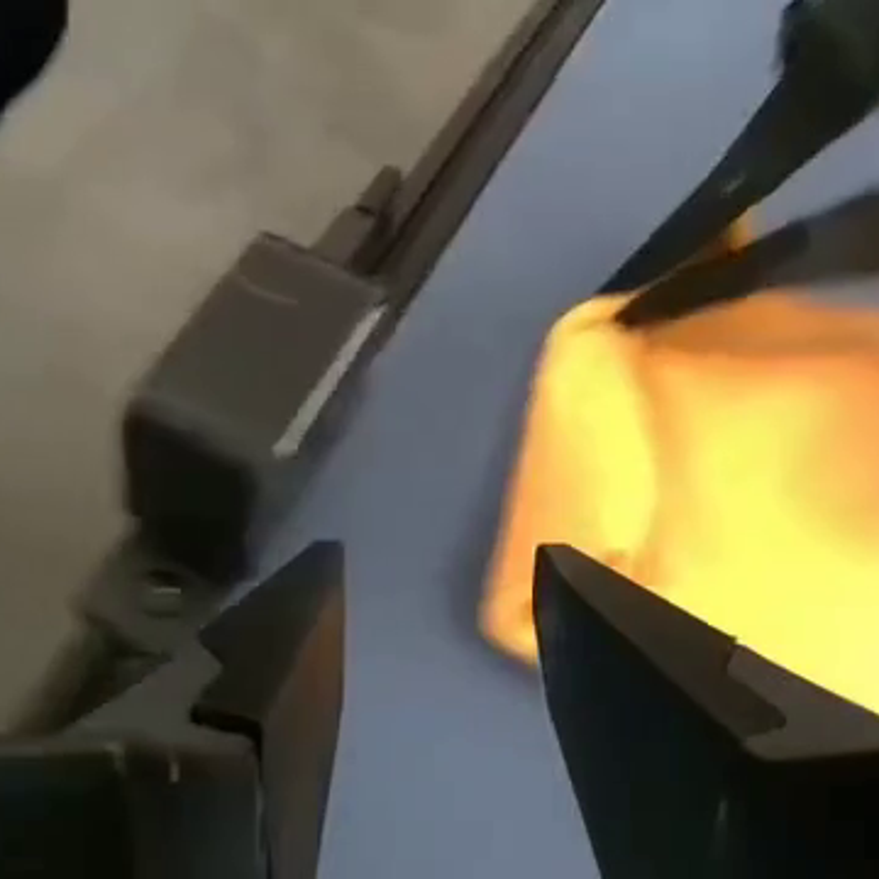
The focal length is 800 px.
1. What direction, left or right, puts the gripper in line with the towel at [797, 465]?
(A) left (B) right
B
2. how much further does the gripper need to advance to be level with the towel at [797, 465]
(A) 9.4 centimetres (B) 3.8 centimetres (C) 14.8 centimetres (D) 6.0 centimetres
A
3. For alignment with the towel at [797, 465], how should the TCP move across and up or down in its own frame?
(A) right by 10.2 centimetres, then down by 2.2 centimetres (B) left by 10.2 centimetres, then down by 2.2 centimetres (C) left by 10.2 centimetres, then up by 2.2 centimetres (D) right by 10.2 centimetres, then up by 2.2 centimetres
A
